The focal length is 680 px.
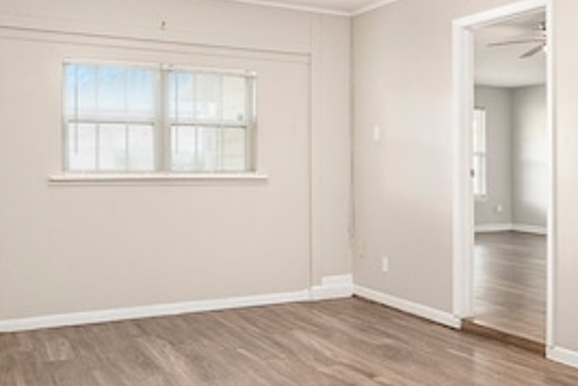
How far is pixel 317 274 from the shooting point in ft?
19.9

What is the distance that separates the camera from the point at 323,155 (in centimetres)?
611

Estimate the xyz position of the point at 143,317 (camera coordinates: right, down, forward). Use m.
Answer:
(-1.09, 0.97, 5.44)

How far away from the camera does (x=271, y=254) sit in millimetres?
5941

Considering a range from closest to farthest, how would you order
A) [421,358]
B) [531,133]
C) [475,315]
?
[421,358] → [475,315] → [531,133]

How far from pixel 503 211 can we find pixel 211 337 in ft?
26.9

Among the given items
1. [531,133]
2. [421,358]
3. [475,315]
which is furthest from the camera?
[531,133]

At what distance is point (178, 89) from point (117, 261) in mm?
1447

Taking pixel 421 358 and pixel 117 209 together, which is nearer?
pixel 421 358

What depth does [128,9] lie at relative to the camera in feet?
17.9

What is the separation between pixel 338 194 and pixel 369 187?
33cm

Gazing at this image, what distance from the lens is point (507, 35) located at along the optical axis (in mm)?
7207

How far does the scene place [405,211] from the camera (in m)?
5.44

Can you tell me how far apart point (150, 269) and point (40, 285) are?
0.78 m

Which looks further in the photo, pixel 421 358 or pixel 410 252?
pixel 410 252

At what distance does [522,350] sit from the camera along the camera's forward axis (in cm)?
418

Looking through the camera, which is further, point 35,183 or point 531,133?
point 531,133

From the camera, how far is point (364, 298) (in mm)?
5991

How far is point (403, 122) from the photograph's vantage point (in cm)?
544

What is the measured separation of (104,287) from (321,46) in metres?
2.72

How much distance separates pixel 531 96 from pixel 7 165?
8.76 m

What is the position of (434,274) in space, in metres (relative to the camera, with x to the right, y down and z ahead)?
(1.12, 0.62, 5.10)

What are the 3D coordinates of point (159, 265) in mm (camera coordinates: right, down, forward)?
(-996, 577, 5553)
